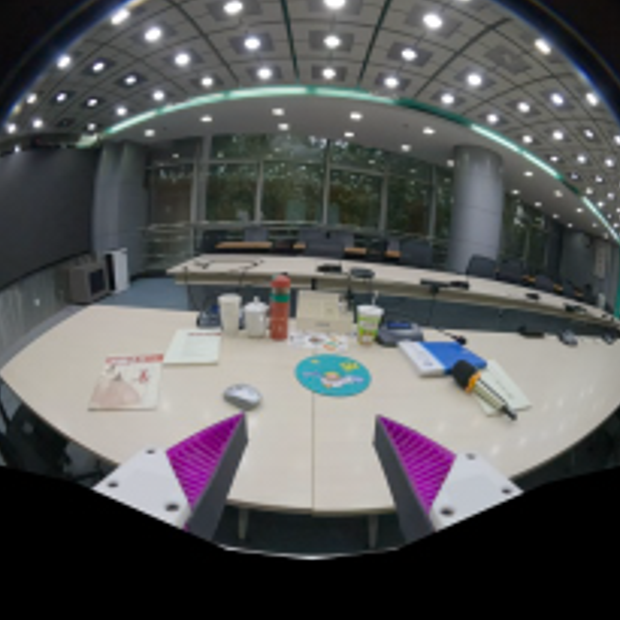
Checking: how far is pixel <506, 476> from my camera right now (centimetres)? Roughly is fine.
35 cm
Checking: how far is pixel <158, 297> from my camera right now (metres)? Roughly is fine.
3.65 m
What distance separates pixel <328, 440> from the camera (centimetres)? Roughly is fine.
51 cm
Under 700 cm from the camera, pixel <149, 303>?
Yep
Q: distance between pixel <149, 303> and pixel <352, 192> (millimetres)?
4519 mm
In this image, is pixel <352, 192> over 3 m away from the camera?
Yep
